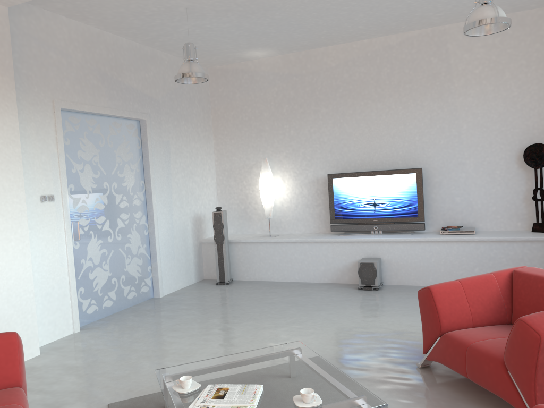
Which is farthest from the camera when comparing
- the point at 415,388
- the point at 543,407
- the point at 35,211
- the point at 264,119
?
the point at 264,119

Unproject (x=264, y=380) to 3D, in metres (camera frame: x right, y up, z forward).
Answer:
(-0.05, -1.11, 2.95)

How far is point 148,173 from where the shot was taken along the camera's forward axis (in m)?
6.49

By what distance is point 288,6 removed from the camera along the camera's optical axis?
5.39m

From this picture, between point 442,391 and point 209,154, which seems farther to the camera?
point 209,154

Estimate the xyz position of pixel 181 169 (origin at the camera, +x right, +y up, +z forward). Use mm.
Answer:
(-1375, 531, 7195)

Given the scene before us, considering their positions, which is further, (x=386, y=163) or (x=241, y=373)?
(x=386, y=163)

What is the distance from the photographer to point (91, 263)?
5.58 m

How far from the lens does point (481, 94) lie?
6357 millimetres

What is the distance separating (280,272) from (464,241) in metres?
2.62

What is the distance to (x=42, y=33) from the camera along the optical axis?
4.96 metres

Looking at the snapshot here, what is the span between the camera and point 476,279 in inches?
140

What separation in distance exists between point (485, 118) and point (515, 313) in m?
3.66

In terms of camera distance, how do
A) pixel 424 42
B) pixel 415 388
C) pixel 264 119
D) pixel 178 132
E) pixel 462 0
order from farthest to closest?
pixel 264 119 > pixel 178 132 > pixel 424 42 > pixel 462 0 > pixel 415 388

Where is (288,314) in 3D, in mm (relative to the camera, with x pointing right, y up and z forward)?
(191, -1257, 5372)

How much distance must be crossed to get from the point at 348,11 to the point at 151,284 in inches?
174

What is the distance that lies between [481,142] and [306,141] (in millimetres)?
2516

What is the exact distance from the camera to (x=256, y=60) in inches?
301

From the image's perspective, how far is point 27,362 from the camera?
438 cm

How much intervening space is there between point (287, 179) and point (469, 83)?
298 cm

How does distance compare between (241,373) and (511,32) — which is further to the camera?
(511,32)

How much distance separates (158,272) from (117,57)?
114 inches

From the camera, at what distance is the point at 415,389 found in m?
3.33
